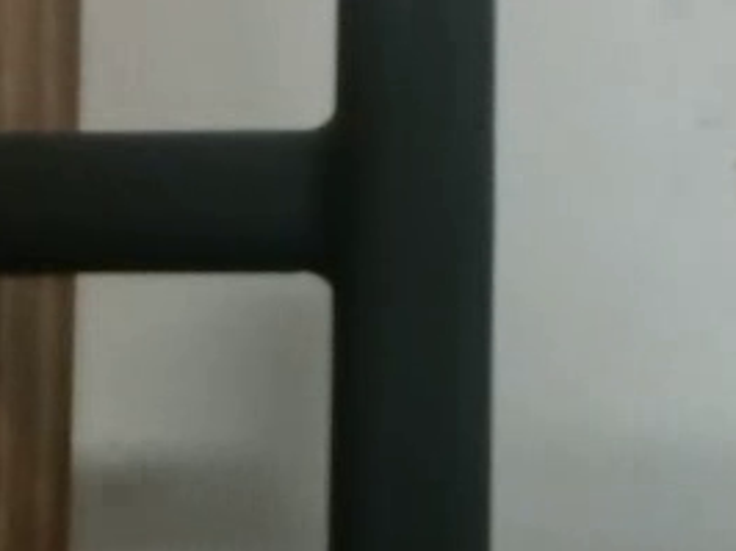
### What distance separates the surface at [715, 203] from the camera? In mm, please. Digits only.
222

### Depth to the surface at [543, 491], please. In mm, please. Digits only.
219

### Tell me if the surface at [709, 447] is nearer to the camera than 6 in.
no

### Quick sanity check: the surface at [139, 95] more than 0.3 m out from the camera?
no

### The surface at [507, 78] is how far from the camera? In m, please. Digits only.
0.229

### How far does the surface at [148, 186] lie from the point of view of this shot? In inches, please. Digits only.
5.6

